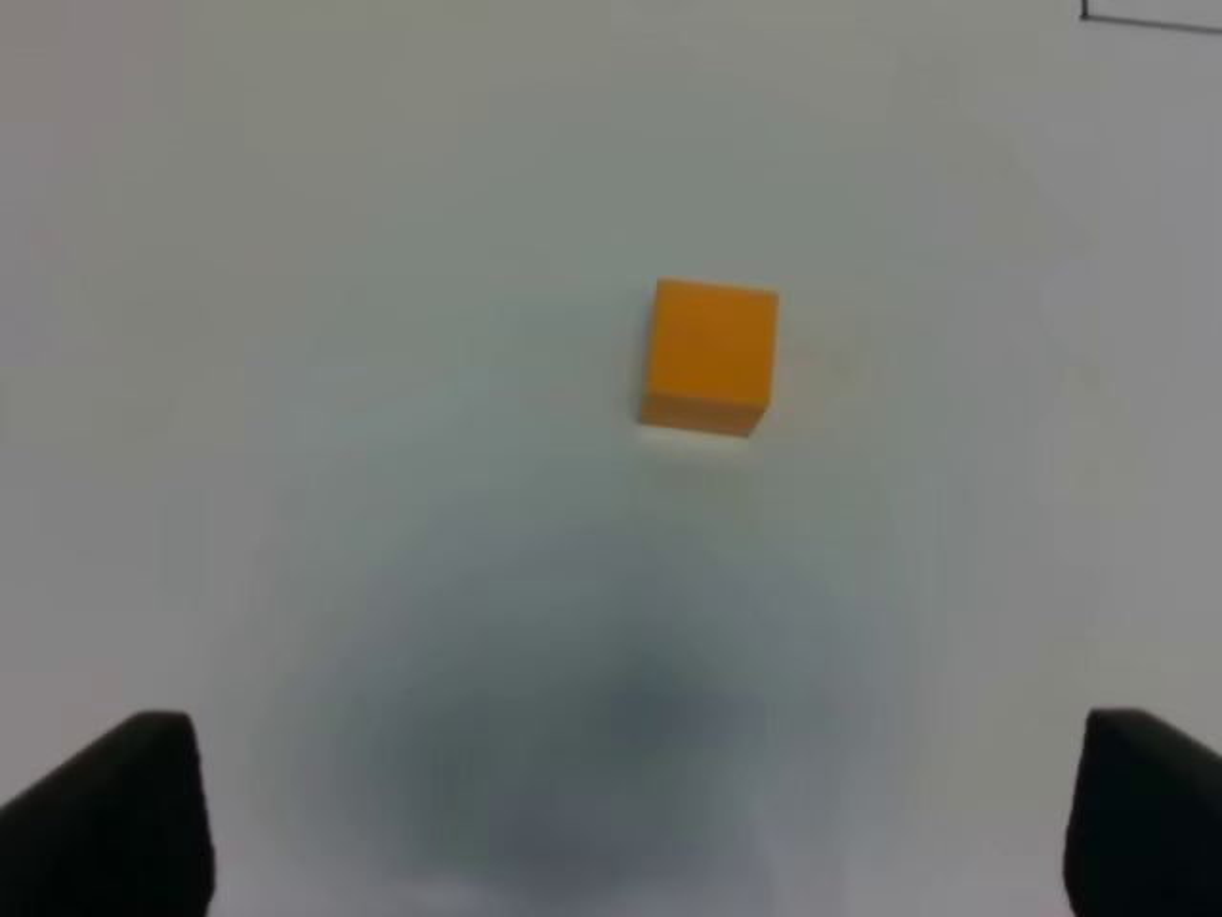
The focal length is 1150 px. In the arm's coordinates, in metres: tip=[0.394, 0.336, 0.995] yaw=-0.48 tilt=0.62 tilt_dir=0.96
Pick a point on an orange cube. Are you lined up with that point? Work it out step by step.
Orange cube: at (715, 333)
Going straight down, the gripper lands at: (560, 722)
Offset right in the picture ≈ 0.048 m
Offset up in the picture ≈ 0.121 m
Picture right, in the arm's axes = (cos(yaw), sin(yaw)) = (cos(-0.48), sin(-0.48)) = (0.887, -0.462)
Picture up, in the arm's axes = (-sin(yaw), cos(yaw)) = (0.462, 0.887)
Move = offset right × picture right + offset up × picture up = 0.048 × (0.887, -0.462) + 0.121 × (0.462, 0.887) = (0.098, 0.085) m
New position = tip + move = (0.394, 0.336) + (0.098, 0.085) = (0.492, 0.421) m
Length of the move = √(0.098² + 0.085²) = 0.130 m
Lined up (within 0.02 m)? 0.130 ≥ 0.02, so no
